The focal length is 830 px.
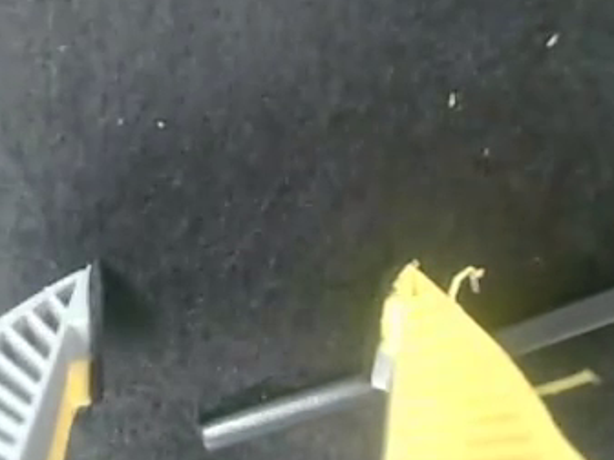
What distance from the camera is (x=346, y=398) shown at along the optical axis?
0.138 meters

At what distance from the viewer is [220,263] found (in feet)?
0.421

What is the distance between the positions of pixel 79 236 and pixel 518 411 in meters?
0.065

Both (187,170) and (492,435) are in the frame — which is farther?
(187,170)

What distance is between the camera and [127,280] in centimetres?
12.7

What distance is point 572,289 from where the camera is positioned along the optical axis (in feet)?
0.454

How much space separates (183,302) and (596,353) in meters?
0.066

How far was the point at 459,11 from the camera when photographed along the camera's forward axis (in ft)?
0.395

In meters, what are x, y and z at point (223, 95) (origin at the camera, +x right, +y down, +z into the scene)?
(-0.012, -0.019, 0.119)

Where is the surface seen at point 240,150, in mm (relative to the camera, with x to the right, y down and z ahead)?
(-10, -12, 123)

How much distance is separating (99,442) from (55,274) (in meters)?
0.031

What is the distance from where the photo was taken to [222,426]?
138 millimetres

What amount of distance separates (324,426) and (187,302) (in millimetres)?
31

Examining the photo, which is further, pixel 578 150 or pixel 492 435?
pixel 578 150

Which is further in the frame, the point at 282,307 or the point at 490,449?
the point at 282,307

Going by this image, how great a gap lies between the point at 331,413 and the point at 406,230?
0.033 meters

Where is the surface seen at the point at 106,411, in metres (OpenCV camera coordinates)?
(-0.032, 0.030, 0.134)

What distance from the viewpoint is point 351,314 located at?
13.4 cm

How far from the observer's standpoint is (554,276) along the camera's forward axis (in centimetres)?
13.7

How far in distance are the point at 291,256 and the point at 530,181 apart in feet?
0.122

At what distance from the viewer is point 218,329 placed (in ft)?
0.433
